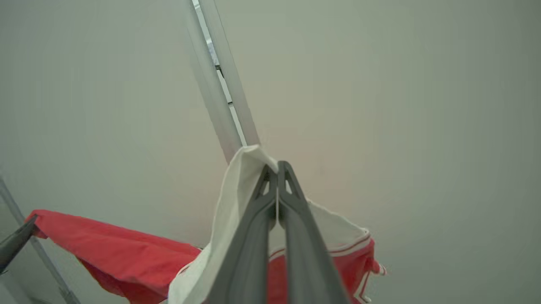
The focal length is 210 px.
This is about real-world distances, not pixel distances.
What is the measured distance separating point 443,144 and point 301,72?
25.5 centimetres

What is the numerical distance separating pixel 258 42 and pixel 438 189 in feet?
1.252

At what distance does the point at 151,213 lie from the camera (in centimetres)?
42.2

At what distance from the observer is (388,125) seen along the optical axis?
1.074ft

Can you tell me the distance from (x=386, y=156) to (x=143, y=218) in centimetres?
47.6

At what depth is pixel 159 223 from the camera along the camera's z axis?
1.335 feet

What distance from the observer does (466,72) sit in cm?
30.5

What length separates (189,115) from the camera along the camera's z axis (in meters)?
0.386

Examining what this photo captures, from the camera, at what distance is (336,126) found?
335 millimetres

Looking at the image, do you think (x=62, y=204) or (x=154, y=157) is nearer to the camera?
(x=154, y=157)

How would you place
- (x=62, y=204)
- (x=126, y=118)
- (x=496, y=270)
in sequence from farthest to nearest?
(x=62, y=204) → (x=126, y=118) → (x=496, y=270)

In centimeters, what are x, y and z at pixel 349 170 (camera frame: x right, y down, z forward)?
(12.6, 3.0, 32.6)

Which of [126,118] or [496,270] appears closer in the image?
[496,270]

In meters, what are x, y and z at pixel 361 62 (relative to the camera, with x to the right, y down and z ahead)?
(0.139, -0.133, 0.310)

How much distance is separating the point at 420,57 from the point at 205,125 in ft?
1.199

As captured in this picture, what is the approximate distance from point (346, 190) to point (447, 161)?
0.577 feet

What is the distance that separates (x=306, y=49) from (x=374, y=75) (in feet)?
0.361

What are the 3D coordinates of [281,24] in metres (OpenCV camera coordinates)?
(0.018, -0.193, 0.315)

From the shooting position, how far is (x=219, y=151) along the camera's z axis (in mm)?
393

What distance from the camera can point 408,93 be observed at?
1.033 ft

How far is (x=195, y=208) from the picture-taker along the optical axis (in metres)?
0.405

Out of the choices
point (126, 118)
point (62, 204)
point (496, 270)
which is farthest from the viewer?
point (62, 204)

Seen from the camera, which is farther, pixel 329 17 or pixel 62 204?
pixel 62 204
